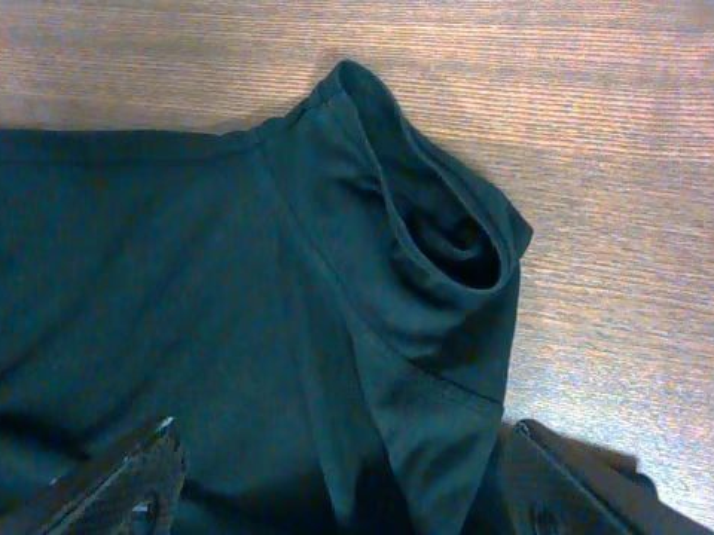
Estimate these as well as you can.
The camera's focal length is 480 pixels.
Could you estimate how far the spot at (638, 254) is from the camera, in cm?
Approx. 25.4 cm.
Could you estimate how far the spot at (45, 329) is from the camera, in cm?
Approx. 27.9 cm.
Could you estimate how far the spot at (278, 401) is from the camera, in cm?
Approx. 26.1 cm.
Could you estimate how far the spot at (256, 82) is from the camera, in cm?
Approx. 27.9 cm.
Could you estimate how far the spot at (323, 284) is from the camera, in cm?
Approx. 26.2 cm.
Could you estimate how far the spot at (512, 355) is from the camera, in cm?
Approx. 25.8 cm.
